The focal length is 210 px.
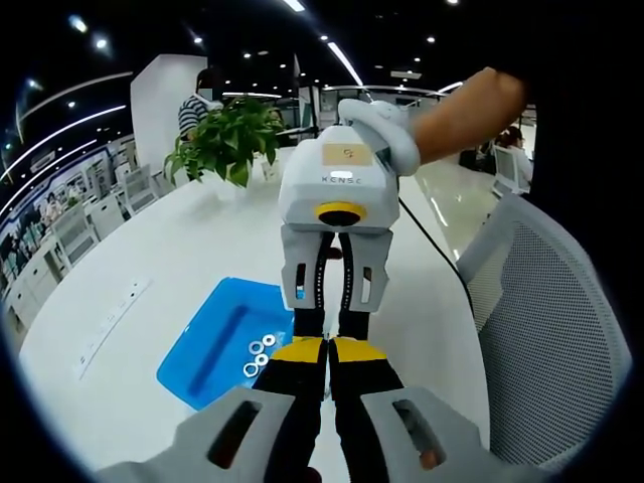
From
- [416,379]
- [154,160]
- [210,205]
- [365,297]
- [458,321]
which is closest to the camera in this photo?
[365,297]

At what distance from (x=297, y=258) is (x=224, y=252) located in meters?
0.307

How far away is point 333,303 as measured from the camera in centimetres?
28.5

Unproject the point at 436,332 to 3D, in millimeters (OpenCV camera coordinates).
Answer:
(139, 114, 226)

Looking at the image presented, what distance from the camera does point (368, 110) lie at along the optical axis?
0.334 feet

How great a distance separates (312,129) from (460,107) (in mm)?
1841

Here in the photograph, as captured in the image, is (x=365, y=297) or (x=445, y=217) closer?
(x=365, y=297)

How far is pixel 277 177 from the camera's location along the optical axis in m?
0.797

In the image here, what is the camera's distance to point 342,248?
166 millimetres

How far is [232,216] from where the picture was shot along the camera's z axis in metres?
0.544

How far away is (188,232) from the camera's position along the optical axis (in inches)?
19.16

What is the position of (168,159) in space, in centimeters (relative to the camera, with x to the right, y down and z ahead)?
(-48.2, -25.3, 48.1)

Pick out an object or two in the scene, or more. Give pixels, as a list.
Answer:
- grey mesh chair [564,333]

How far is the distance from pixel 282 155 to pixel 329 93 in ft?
17.198

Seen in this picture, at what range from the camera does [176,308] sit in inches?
10.71

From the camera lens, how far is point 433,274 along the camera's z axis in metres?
0.316

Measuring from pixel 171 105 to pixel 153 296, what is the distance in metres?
3.234

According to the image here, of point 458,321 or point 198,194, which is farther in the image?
point 198,194
